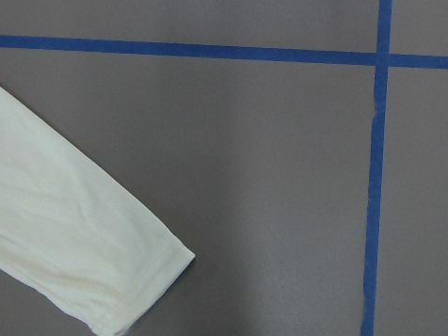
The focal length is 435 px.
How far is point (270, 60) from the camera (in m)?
0.340
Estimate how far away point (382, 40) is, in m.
0.337
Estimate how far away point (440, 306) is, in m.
0.338
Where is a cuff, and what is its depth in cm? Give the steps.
Pixel: (155, 283)
Edges: (134, 284), (154, 303)
Size in pixels = √((154 − 134)² + (303 − 284)²) = 28 px
Real size ≈ 2.1 cm
Distance from the camera = focal length × real size / size in pixels = 435 × 2.1 / 28 = 32.6 cm
